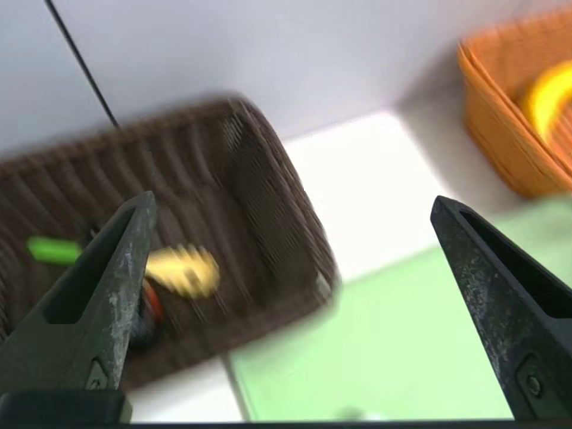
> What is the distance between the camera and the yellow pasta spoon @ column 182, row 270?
33.5 cm
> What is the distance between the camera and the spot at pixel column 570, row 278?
37.1 cm
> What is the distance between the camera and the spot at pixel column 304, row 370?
32.3 cm
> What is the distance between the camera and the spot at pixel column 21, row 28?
21.9 cm
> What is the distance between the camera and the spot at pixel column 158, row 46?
26.6 cm
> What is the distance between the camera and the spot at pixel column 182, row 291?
33.5 cm
